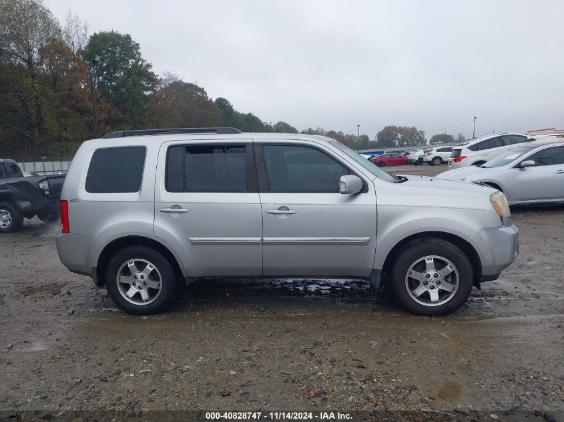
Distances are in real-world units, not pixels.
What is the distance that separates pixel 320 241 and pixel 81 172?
2613 millimetres

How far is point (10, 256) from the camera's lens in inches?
332

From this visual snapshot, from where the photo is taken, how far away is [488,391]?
334 cm

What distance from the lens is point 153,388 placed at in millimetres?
3514

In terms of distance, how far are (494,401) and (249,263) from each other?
8.22ft

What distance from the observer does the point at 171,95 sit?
60.9 meters

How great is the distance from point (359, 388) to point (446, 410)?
1.99 feet

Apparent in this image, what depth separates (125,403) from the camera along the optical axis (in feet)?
10.9

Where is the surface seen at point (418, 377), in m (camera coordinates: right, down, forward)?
(1.03, 1.25, 3.57)

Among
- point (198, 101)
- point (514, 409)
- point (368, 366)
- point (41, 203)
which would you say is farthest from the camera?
point (198, 101)

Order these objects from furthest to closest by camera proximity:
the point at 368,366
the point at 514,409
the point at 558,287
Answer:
the point at 558,287 > the point at 368,366 > the point at 514,409

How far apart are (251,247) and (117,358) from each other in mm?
1582

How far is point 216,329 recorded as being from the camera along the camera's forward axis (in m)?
4.62

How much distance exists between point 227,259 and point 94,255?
1378 millimetres

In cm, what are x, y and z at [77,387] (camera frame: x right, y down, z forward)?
(-153, 132, 357)

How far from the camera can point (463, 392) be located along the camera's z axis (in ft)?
11.0

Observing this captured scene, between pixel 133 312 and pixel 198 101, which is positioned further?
pixel 198 101

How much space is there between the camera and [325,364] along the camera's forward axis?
3.80 m

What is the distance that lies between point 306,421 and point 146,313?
2.51 metres

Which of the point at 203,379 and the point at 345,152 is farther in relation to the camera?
the point at 345,152

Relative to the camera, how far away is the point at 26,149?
46062 millimetres

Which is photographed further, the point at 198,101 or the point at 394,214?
the point at 198,101

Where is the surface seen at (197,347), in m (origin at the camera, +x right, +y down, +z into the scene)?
(-0.74, 1.21, 4.19)
